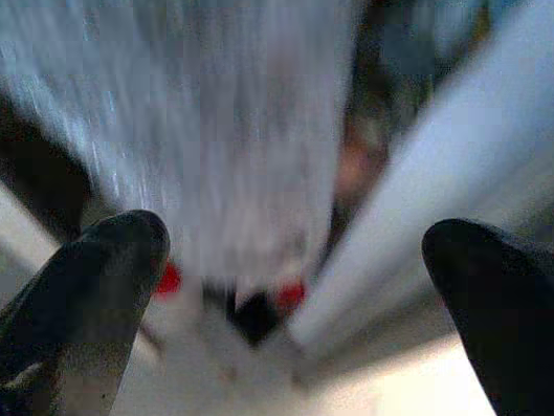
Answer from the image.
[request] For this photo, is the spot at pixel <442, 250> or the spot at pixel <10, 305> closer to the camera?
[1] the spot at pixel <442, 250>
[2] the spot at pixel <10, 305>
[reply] 2
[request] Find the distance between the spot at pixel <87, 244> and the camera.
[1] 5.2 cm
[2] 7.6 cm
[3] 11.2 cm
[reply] 2
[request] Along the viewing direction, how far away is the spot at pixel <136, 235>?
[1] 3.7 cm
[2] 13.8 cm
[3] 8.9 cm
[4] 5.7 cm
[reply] 3
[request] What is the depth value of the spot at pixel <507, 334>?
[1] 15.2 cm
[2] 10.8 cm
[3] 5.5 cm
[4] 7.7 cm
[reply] 4
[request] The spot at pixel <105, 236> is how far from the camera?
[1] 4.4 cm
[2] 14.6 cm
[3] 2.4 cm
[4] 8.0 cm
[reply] 4
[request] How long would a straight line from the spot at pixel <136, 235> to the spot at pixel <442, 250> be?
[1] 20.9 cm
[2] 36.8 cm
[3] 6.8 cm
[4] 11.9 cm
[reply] 3
